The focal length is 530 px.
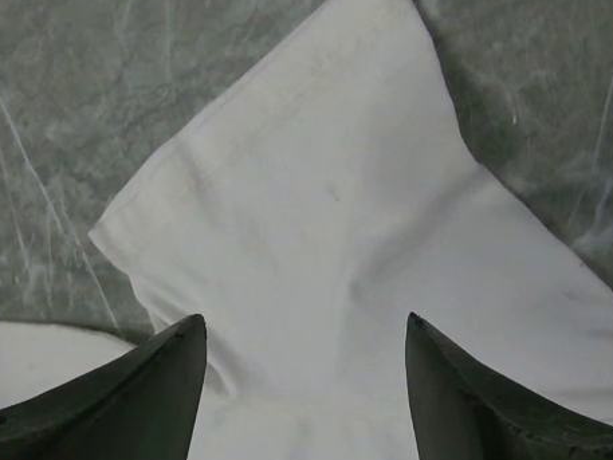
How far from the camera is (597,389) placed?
0.180m

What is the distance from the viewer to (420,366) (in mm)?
120

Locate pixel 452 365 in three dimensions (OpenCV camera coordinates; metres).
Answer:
(0.029, 0.027, 0.101)

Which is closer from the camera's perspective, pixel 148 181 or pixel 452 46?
pixel 452 46

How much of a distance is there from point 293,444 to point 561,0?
0.214 metres

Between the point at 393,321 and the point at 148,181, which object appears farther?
the point at 148,181

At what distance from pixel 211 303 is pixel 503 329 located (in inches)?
5.19

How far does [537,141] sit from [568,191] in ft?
0.064

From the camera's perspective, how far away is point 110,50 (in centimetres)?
24.5

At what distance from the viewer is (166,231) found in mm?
250

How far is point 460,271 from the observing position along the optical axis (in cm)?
19.4

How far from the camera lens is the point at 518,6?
168 millimetres

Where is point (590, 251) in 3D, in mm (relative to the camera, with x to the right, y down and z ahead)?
(96, 7, 174)

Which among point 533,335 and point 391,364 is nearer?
point 533,335

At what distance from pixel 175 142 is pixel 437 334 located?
156 millimetres

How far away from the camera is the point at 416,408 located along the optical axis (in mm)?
125

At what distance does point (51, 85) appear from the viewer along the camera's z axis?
0.876 feet

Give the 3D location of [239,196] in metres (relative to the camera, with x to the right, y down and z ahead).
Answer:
(-0.029, -0.014, 0.230)

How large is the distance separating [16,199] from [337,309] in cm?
20.0

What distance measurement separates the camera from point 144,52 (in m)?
0.237

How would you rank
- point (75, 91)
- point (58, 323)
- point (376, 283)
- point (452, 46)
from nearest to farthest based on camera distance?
1. point (452, 46)
2. point (376, 283)
3. point (75, 91)
4. point (58, 323)

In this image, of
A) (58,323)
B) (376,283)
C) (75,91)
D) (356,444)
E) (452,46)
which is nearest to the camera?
(452,46)

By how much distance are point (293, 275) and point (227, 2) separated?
4.46 inches
